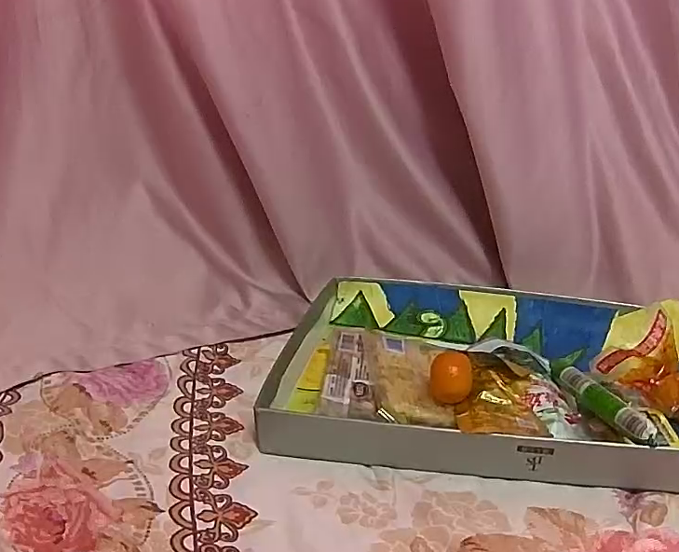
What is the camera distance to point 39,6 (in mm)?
604

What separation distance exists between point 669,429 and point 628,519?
0.09m

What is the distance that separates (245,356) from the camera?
0.57m

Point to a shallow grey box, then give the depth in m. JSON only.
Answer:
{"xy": [506, 461], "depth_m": 0.411}

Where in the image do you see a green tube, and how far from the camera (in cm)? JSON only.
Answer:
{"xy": [608, 405], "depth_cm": 44.3}

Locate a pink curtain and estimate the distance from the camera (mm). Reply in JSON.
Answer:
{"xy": [180, 74], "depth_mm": 615}

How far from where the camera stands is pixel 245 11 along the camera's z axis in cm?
60.7

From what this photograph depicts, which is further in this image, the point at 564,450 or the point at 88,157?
the point at 88,157

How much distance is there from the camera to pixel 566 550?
1.160 ft

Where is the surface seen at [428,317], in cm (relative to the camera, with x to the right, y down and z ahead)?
(8.2, 3.7, 63.6)

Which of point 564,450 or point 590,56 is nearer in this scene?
point 564,450

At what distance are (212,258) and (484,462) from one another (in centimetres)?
37.7

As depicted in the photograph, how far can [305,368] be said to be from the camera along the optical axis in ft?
1.80

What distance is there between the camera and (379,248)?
71.3 cm

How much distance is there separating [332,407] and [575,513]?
6.73 inches

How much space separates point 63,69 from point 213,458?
0.43 metres

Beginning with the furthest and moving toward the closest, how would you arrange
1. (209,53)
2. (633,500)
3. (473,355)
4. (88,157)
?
1. (88,157)
2. (209,53)
3. (473,355)
4. (633,500)

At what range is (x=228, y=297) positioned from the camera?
67.0 cm

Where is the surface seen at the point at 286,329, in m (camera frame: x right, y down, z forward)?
(-0.048, 0.048, 0.622)

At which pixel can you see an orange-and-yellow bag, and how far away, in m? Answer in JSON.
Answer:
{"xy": [659, 353], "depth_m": 0.462}

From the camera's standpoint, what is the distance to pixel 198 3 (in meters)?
0.57
